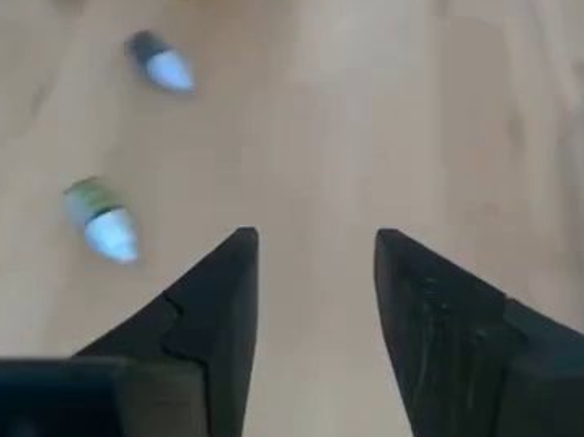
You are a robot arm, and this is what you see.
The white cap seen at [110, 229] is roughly 0.8 inches across.
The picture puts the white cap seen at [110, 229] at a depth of 9.8 inches.
